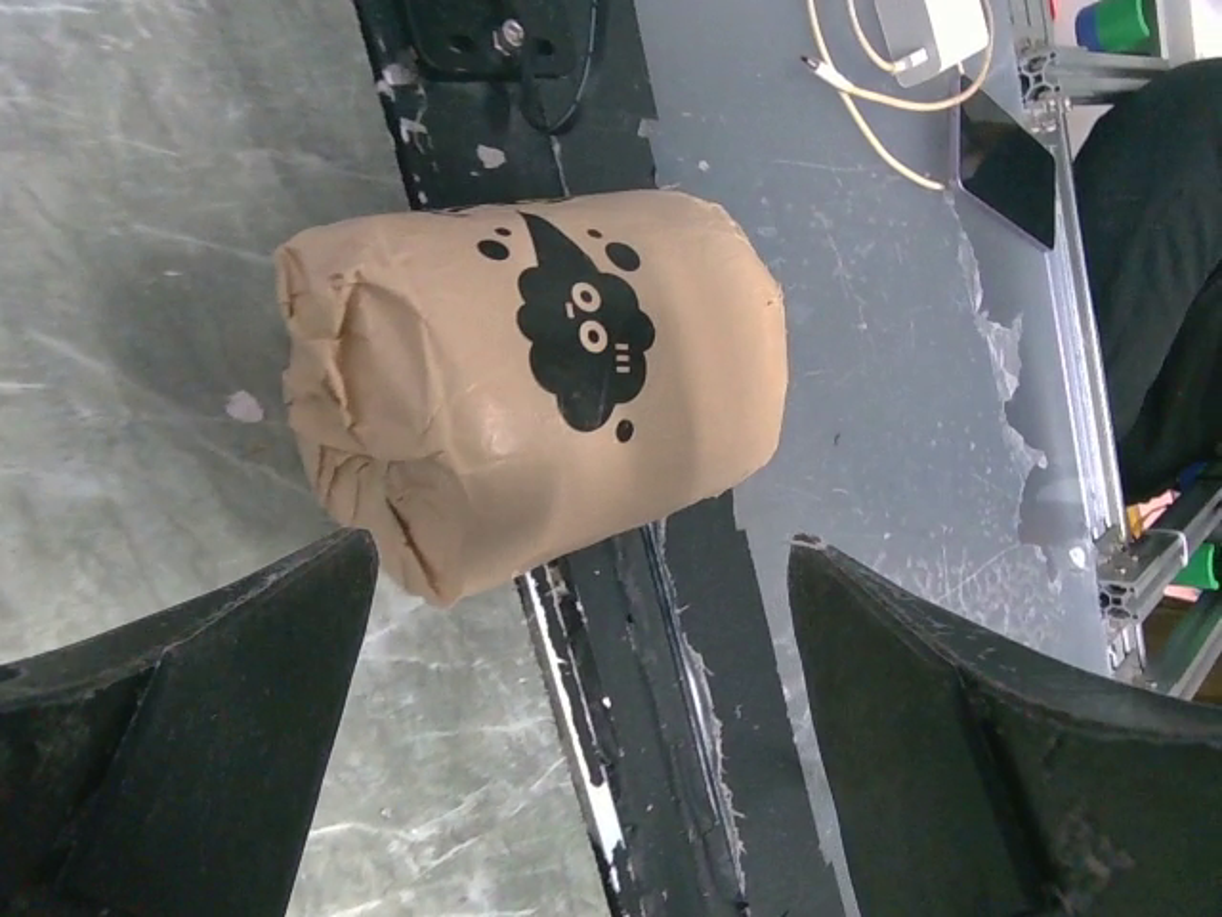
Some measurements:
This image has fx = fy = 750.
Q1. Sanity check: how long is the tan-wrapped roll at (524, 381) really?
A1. Estimated 14 centimetres.

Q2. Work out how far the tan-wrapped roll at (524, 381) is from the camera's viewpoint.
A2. Somewhere near 17 centimetres.

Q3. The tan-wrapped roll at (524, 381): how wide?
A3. It's about 9 centimetres across.

